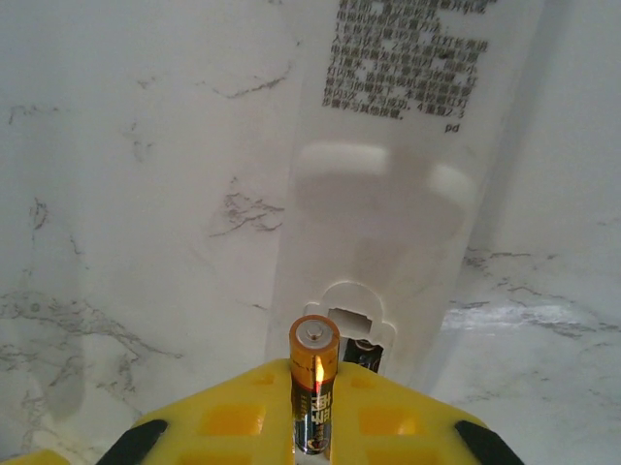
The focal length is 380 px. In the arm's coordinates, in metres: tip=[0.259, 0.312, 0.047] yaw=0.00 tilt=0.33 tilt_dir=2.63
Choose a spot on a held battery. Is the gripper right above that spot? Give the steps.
Held battery: at (313, 393)
Going straight down, the gripper lands at: (312, 382)
Gap right in the image ≈ 0.003 m
Gap up in the image ≈ 0.003 m
Image right, in the arm's axes = (cos(yaw), sin(yaw)) = (cos(0.00), sin(0.00)) = (1.000, 0.000)
Image up, in the arm's axes = (-sin(yaw), cos(yaw)) = (0.000, 1.000)
Move = gap right × image right + gap up × image up = 0.003 × (1.000, 0.000) + 0.003 × (0.000, 1.000) = (0.003, 0.003) m
Goal = tip + move = (0.259, 0.312) + (0.003, 0.003) = (0.262, 0.315) m
Length of the move = √(0.003² + 0.003²) = 0.004 m
Lined up (within 0.02 m)? 0.004 < 0.02, so yes
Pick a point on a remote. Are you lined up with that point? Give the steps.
Remote: at (407, 194)
Going straight down, the gripper lands at: (312, 382)
Gap right in the image ≈ 0.019 m
Gap up in the image ≈ 0.045 m
Image right, in the arm's axes = (cos(yaw), sin(yaw)) = (cos(0.00), sin(0.00)) = (1.000, 0.000)
Image up, in the arm's axes = (-sin(yaw), cos(yaw)) = (0.000, 1.000)
Move = gap right × image right + gap up × image up = 0.019 × (1.000, 0.000) + 0.045 × (0.000, 1.000) = (0.019, 0.045) m
Goal = tip + move = (0.259, 0.312) + (0.019, 0.045) = (0.278, 0.357) m
Length of the move = √(0.019² + 0.045²) = 0.049 m
Lined up (within 0.02 m)? 0.049 ≥ 0.02, so no
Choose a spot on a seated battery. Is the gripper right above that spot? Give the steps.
Seated battery: at (363, 355)
Going straight down, the gripper lands at: (312, 382)
Gap right in the image ≈ 0.010 m
Gap up in the image ≈ -0.001 m
Image right, in the arm's axes = (cos(yaw), sin(yaw)) = (cos(0.00), sin(0.00)) = (1.000, 0.000)
Image up, in the arm's axes = (-sin(yaw), cos(yaw)) = (0.000, 1.000)
Move = gap right × image right + gap up × image up = 0.010 × (1.000, 0.000) + (-0.001) × (0.000, 1.000) = (0.010, -0.001) m
Goal = tip + move = (0.259, 0.312) + (0.010, -0.001) = (0.269, 0.311) m
Length of the move = √(0.010² + (-0.001)²) = 0.010 m
Lined up (within 0.02 m)? 0.010 < 0.02, so yes
